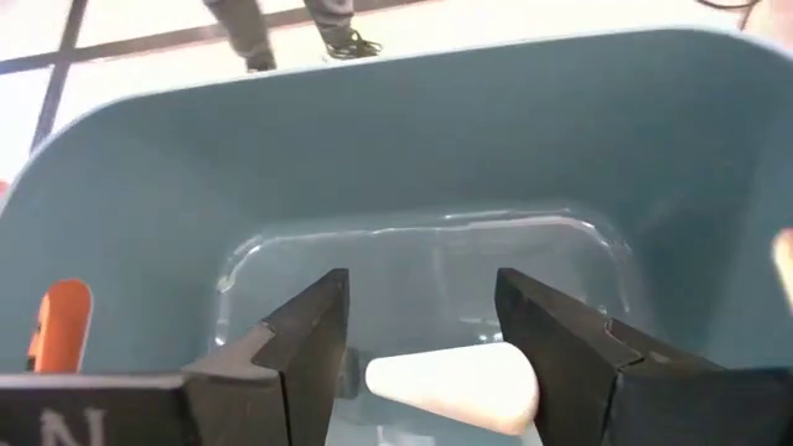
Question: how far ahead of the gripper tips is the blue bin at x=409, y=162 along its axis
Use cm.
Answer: 9

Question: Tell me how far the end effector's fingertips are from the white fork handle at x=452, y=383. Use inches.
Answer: 1

